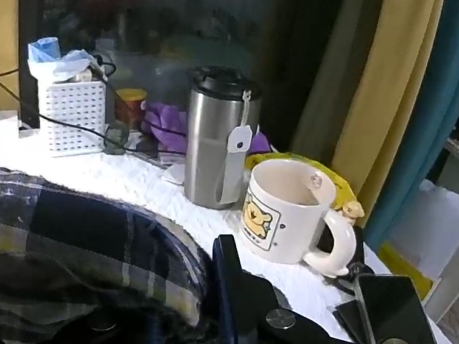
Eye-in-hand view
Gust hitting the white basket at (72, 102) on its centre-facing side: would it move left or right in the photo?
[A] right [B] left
B
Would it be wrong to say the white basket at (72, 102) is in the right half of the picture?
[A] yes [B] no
A
